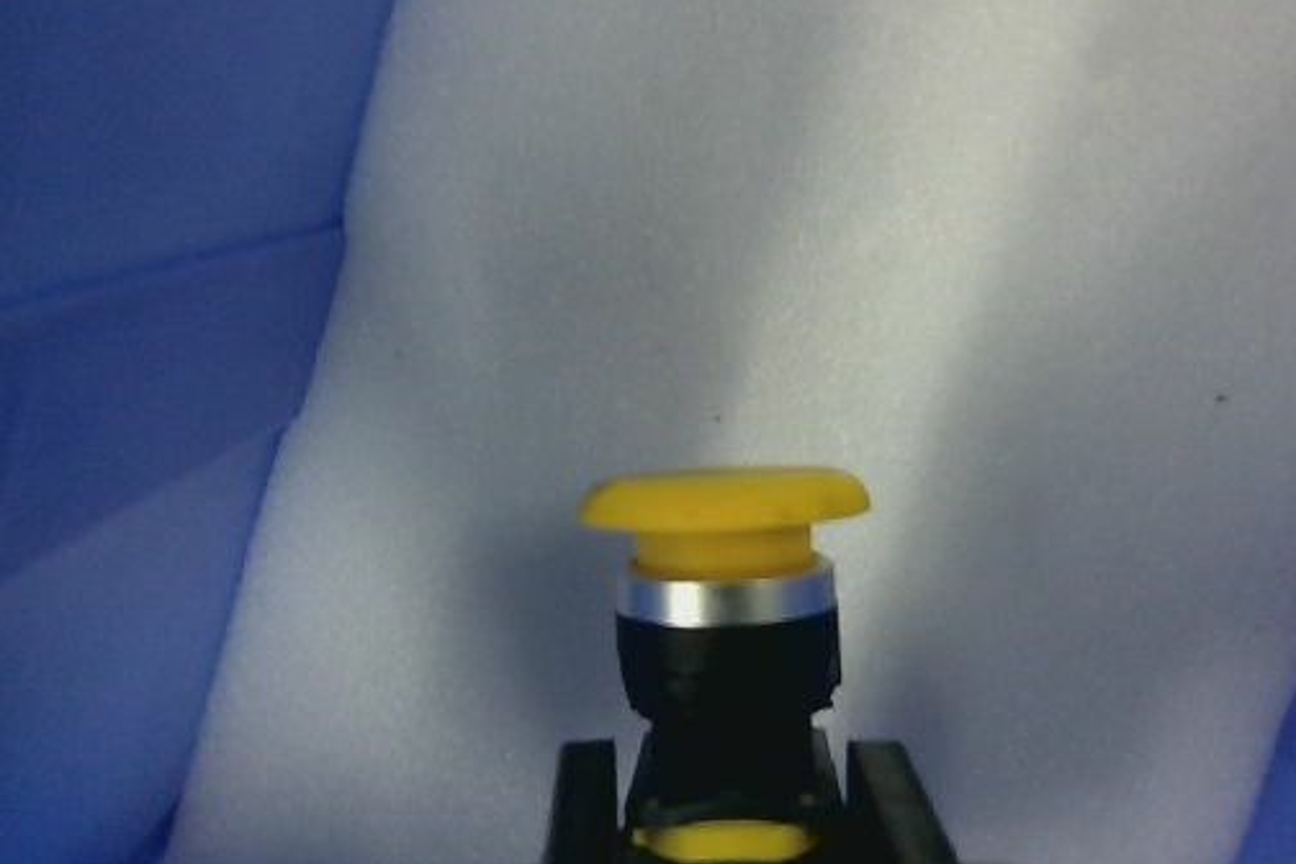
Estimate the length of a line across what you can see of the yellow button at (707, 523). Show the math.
Real size ~ 3.1 cm
Edge pixels: (600, 528), (839, 519)
Size in the image = sqrt((839 - 600)**2 + (528 - 519)**2) = 239 px
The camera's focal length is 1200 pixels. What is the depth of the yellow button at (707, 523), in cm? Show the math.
Depth = focal length * real size / size in the image = 1200 * 3.1 / 239 = 15.6 cm
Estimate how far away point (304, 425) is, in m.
0.20
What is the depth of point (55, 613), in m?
0.14
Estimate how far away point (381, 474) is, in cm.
19.9
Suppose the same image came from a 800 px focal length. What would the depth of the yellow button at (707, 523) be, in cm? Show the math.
Depth = focal length * real size / size in the image = 800 * 3.1 / 239 = 10.4 cm
